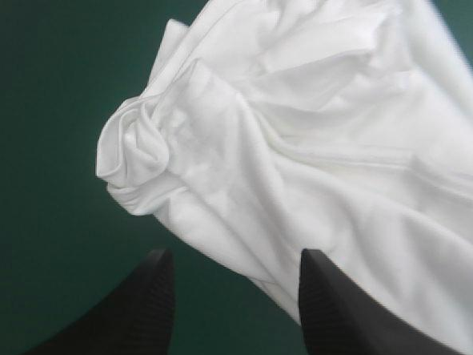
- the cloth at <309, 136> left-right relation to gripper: right
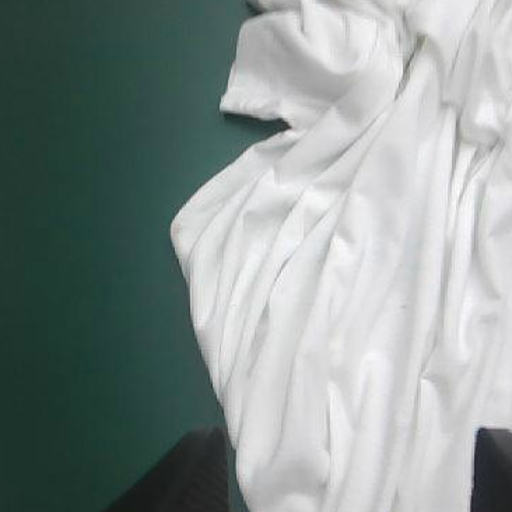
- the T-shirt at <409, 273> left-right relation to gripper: right
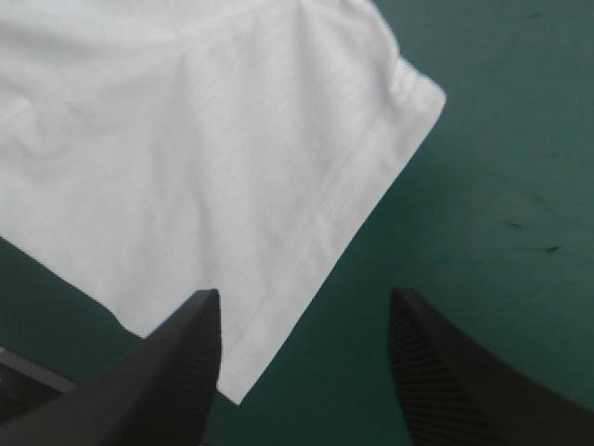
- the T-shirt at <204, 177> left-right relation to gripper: left
